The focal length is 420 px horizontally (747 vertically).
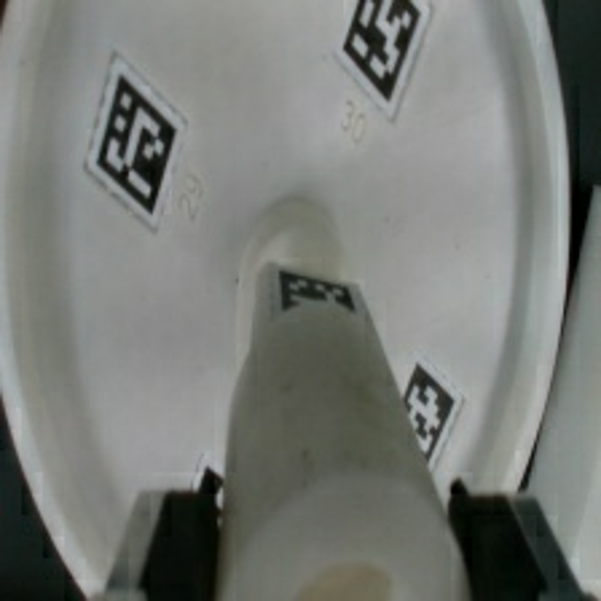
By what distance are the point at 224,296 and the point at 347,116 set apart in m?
0.06

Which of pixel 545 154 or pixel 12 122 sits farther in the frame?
pixel 545 154

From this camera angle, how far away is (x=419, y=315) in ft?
0.58

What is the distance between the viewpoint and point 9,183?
141 mm

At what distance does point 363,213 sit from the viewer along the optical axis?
167mm

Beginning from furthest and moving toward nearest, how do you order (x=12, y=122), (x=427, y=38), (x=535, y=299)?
(x=535, y=299)
(x=427, y=38)
(x=12, y=122)

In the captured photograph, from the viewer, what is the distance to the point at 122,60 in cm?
14.4

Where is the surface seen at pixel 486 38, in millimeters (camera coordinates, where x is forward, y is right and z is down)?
(160, 69, -54)

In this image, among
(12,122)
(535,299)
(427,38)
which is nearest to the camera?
(12,122)

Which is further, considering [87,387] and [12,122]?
[87,387]

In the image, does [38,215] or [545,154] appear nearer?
[38,215]

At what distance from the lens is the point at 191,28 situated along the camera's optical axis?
0.14m

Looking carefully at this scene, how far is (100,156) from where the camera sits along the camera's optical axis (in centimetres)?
15.0

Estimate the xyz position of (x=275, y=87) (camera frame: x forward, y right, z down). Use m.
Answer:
(0.153, -0.011, -0.042)

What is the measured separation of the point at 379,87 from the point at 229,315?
0.08 metres

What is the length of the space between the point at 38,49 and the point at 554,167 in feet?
0.62

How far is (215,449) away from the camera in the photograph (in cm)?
17.4

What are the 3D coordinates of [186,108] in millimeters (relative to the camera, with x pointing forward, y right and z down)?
(151, -42, -37)

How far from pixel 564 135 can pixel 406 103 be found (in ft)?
0.21

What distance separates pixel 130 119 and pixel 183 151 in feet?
0.06

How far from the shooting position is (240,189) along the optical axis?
15.9 centimetres

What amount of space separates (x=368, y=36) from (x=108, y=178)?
0.10 meters

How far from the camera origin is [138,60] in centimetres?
14.5
